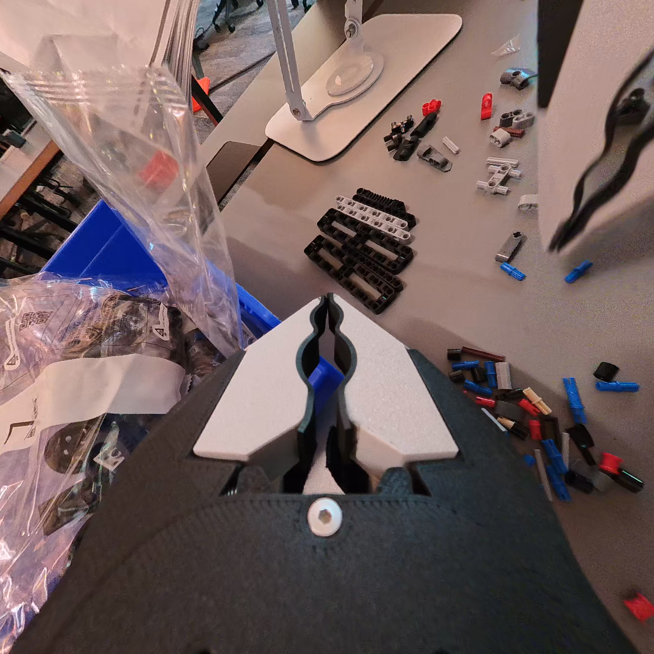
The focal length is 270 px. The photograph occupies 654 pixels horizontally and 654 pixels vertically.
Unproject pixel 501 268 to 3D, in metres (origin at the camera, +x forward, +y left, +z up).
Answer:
(0.189, -0.121, 0.041)

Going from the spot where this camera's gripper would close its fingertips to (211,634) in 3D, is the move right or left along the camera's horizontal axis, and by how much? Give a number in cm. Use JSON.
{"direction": "left", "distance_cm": 1.6}

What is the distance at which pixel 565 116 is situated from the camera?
3.98 inches

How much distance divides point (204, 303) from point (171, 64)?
18.5 cm

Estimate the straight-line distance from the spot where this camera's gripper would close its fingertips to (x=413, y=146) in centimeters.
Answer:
21.1

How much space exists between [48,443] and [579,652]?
0.20m

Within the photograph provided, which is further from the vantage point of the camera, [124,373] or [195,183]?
[124,373]

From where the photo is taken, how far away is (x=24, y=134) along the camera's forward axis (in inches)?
55.85

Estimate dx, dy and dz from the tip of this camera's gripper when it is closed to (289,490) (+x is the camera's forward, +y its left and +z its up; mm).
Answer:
(41, 26, -130)

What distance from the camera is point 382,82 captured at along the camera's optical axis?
12.62 inches

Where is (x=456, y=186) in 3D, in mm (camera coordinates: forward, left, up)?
(232, -110, 119)

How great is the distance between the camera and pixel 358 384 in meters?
0.08

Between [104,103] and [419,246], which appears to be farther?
[419,246]

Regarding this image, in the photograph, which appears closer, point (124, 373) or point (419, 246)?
point (124, 373)

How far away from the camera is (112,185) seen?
0.392ft

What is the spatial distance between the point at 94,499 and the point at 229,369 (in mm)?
125

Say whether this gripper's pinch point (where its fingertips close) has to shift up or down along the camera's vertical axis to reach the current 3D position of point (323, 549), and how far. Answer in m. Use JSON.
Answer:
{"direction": "down", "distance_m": 0.052}

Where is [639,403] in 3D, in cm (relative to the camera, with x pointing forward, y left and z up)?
(14.0, -16.0, -3.9)

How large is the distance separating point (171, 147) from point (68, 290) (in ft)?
0.63

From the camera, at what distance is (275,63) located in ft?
1.54

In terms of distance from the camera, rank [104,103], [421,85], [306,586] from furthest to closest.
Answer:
[421,85], [104,103], [306,586]

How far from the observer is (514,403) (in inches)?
6.34

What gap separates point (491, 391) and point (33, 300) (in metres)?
0.33

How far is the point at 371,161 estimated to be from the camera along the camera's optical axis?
28.5 centimetres

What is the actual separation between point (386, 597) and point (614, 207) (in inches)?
6.06

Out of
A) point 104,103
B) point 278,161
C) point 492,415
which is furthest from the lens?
point 278,161

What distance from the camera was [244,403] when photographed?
0.248 ft
